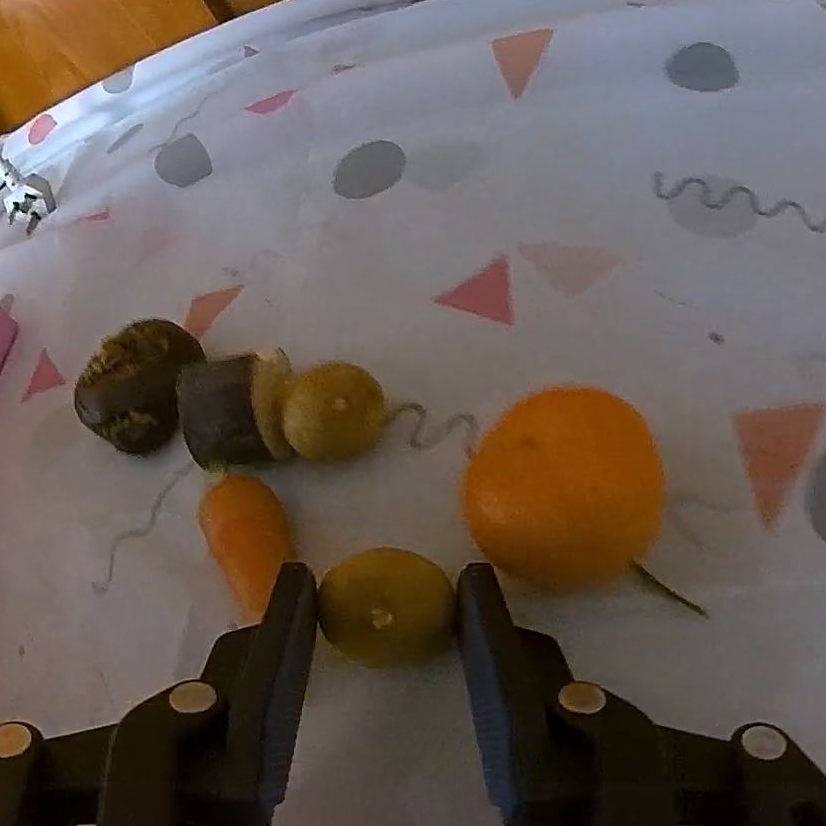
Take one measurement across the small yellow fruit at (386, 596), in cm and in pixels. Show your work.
Real span ≈ 2.2 cm
Endpoints: (382, 548), (392, 665)
Span in pixels = √((392 - 382)² + (665 - 548)²) = 117 px
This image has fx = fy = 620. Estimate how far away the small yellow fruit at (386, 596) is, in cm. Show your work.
Depth = focal length · real span / span in pixels = 620 · 2.2 / 117 = 11.7 cm
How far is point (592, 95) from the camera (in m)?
0.20
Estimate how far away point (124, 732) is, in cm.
6.8
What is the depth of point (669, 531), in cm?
12.1
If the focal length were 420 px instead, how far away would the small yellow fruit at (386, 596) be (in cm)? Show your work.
Depth = focal length · real span / span in pixels = 420 · 2.2 / 117 = 7.9 cm
